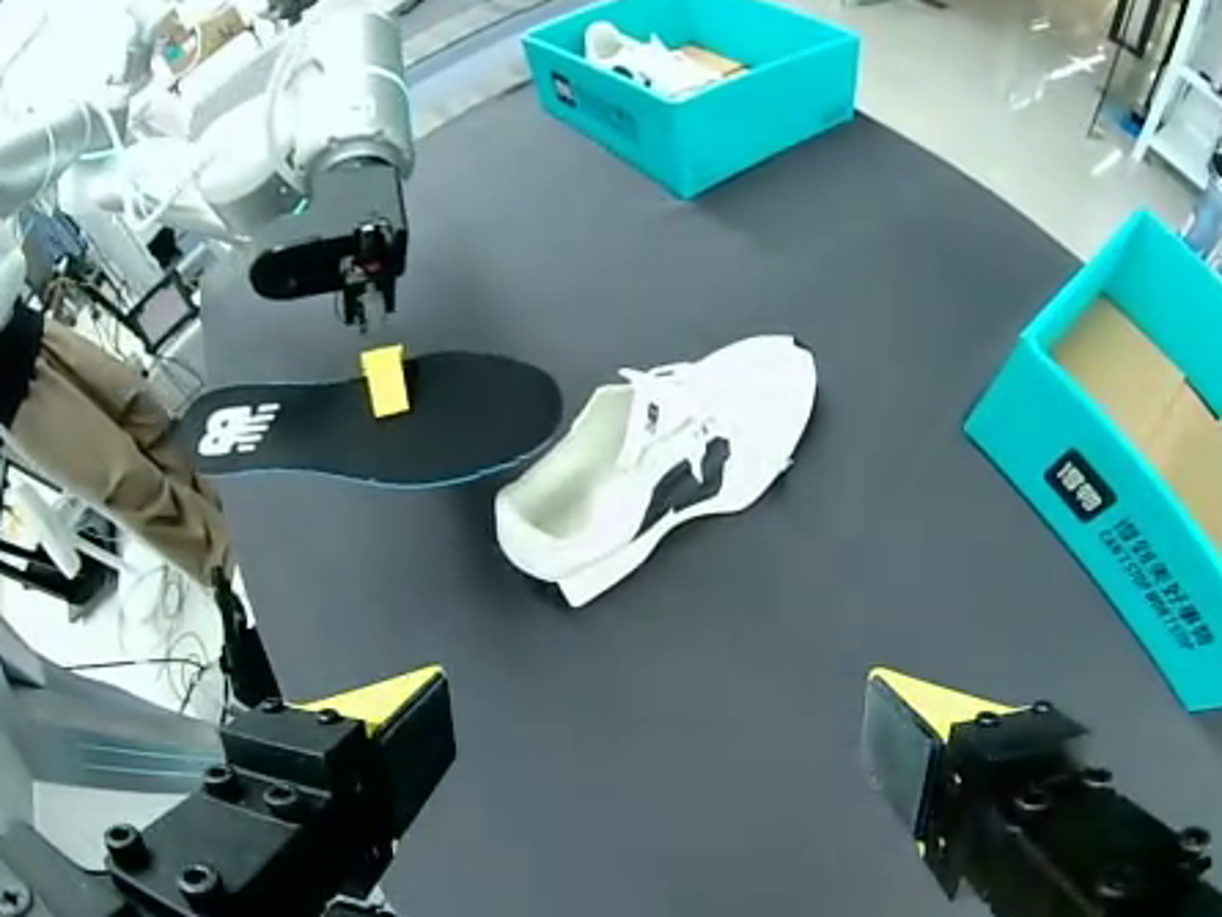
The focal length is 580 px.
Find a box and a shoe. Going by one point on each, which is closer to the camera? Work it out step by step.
Box: at (792, 94), depth ≈ 57.1 cm
Shoe: at (676, 446), depth ≈ 39.6 cm
Comparison: 39.6 < 57.1
Closer to the camera: shoe
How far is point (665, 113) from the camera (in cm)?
52.4
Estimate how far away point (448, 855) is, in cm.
37.5
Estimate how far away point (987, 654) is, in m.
0.39
